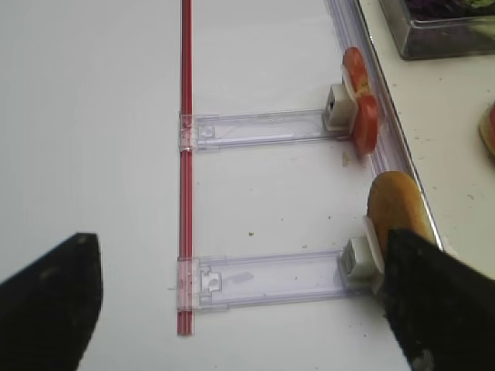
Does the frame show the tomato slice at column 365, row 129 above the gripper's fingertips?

Yep

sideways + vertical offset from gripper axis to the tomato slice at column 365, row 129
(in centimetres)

right: 9.8, down: 3.4

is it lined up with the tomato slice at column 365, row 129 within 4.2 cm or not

Nope

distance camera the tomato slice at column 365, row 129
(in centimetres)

34.4

